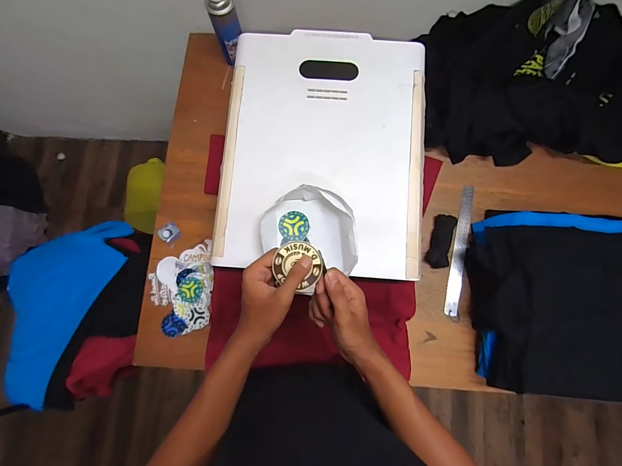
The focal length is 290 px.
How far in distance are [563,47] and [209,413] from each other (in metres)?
0.983

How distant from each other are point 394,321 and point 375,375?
286 mm

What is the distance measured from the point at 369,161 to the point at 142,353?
2.148 feet

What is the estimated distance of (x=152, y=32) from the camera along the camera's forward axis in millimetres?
1492

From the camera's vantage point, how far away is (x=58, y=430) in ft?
4.450

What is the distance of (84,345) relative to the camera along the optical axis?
813 mm

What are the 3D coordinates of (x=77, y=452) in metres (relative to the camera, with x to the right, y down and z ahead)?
(-1.075, 1.011, 1.344)

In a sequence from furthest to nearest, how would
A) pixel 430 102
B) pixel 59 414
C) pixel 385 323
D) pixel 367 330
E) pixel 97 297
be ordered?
pixel 59 414, pixel 97 297, pixel 430 102, pixel 385 323, pixel 367 330

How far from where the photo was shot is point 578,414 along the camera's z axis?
1341 millimetres

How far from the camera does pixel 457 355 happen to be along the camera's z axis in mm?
688

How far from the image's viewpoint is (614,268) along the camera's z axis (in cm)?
71.4

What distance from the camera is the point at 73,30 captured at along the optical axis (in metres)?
1.334

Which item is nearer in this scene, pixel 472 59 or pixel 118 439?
pixel 472 59

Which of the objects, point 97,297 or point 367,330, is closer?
point 367,330

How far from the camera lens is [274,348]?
2.179ft

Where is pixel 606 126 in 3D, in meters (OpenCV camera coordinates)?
(0.719, -0.260, 0.712)

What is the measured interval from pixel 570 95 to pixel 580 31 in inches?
5.94

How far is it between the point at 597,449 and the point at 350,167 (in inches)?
71.81

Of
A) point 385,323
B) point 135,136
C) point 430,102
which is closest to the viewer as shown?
point 385,323

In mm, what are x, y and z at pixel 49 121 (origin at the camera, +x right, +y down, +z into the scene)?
(-1399, -596, 1562)

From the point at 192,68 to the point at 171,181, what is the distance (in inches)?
13.11

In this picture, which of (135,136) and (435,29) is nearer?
(435,29)

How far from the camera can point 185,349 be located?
0.673 metres
